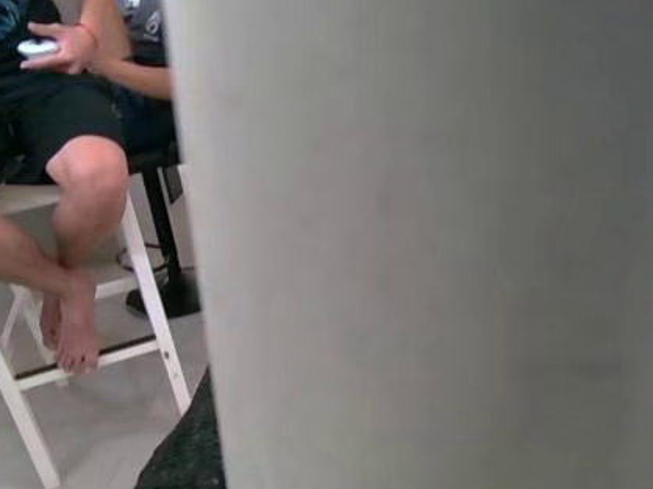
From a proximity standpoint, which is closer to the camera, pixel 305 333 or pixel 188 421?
pixel 305 333

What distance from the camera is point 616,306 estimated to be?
5.1 centimetres

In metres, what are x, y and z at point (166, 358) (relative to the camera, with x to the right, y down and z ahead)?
(-0.304, 0.217, 1.204)

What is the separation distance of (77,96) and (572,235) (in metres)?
1.152

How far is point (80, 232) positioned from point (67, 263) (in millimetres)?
83

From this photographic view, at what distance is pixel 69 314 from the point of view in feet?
3.609

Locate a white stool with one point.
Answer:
(136, 350)

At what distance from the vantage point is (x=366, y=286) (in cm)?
5.4

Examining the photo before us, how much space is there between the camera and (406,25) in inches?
1.89

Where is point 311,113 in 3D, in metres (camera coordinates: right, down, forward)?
(-0.001, -0.011, 0.052)

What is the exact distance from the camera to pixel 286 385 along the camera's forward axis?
0.198ft

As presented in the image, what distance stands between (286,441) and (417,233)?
0.084 feet

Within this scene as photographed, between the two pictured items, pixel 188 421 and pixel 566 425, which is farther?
pixel 188 421

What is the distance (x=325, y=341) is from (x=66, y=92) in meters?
1.148

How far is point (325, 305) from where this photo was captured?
0.184 ft

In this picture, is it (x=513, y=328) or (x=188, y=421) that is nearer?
(x=513, y=328)

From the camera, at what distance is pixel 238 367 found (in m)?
0.064

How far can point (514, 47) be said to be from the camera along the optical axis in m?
0.047
